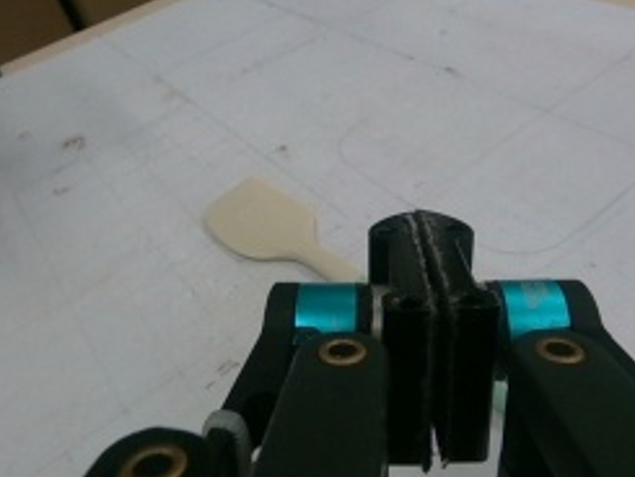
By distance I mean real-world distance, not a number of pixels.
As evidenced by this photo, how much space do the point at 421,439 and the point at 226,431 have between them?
0.027 metres

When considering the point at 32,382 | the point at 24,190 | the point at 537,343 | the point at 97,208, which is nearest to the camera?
the point at 537,343

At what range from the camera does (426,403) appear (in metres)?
0.074

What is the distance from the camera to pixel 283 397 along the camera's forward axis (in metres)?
0.059

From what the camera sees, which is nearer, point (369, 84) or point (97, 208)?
point (97, 208)

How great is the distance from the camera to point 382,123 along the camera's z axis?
12.89 inches

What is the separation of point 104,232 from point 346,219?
0.439 feet

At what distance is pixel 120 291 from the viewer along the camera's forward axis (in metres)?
0.272

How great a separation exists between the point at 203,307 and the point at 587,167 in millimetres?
190

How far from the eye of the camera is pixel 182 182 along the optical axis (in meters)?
0.329

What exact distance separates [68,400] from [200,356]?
0.055 m

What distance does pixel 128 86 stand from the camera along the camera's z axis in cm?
44.5

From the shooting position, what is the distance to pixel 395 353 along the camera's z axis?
74 millimetres

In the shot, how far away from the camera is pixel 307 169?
1.016 feet

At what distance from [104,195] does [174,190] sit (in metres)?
0.045

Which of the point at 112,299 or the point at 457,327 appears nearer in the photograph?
the point at 457,327

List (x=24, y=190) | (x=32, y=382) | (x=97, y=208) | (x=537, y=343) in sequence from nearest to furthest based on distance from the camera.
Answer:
(x=537, y=343) → (x=32, y=382) → (x=97, y=208) → (x=24, y=190)

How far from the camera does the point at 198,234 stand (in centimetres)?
29.0

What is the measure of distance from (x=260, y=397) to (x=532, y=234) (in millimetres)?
196

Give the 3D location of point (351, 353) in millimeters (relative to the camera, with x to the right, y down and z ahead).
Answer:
(4, 13, 66)

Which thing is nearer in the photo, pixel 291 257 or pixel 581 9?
pixel 291 257

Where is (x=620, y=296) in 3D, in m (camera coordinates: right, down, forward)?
(0.114, 0.022, 0.204)

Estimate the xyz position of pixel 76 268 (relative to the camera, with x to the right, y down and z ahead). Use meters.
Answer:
(-0.121, 0.015, 0.293)
